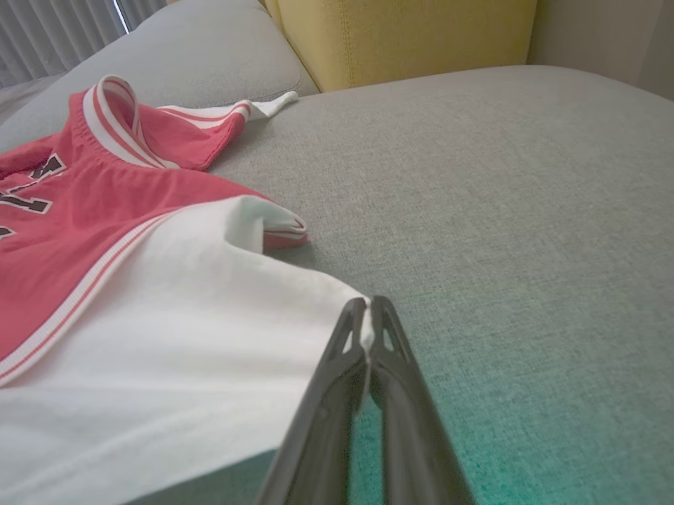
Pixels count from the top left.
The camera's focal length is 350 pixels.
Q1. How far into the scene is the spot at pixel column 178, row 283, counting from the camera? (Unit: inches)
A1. The depth is 5.1in.

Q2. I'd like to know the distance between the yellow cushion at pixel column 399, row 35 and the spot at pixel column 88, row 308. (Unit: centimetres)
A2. Straight line: 48.9cm.

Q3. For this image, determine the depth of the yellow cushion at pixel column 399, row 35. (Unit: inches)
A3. 18.6in from the camera.

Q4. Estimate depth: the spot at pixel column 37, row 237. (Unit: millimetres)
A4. 179mm.

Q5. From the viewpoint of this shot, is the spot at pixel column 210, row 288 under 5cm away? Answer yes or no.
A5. no

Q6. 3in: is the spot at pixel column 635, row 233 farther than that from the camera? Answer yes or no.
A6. yes

